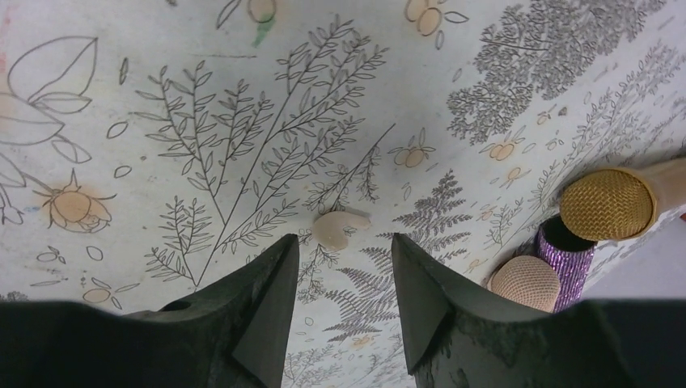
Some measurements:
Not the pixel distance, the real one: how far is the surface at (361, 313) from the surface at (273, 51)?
The distance from the surface at (361, 313) to the surface at (273, 51) is 7.5 in.
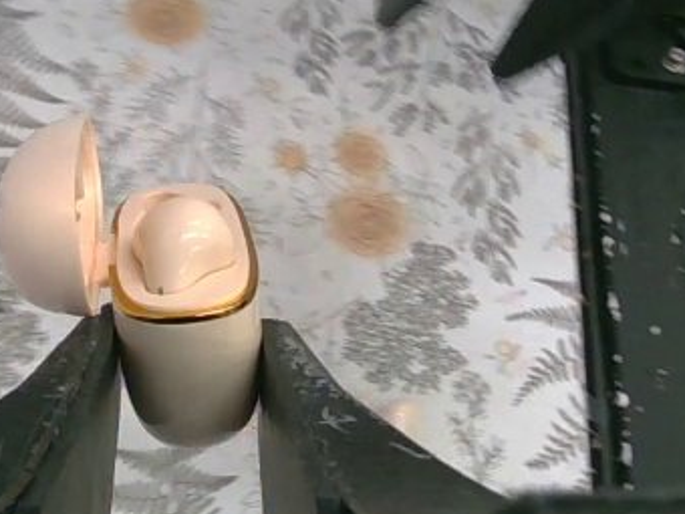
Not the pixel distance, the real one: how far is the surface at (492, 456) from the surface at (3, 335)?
The distance from the surface at (492, 456) to the surface at (3, 335) is 9.1 in.
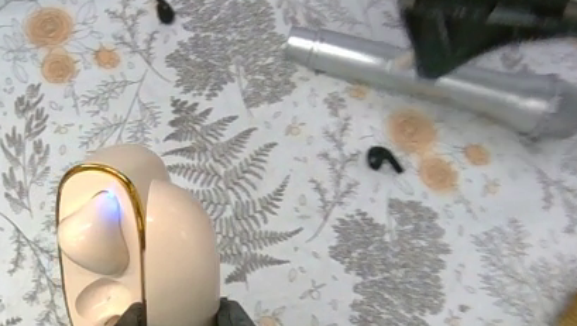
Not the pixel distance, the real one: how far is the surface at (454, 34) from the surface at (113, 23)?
The distance from the surface at (454, 34) to the surface at (113, 23) is 10.7 in.
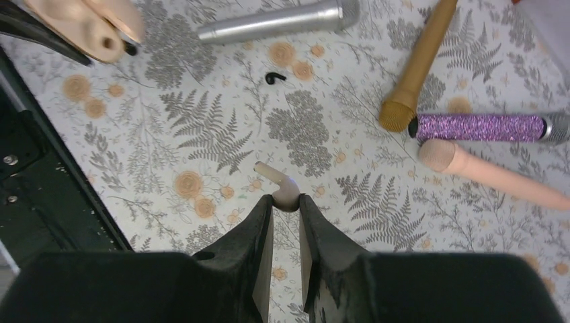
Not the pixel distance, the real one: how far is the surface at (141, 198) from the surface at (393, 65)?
The distance from the surface at (141, 198) to the surface at (393, 65) is 16.7 in.
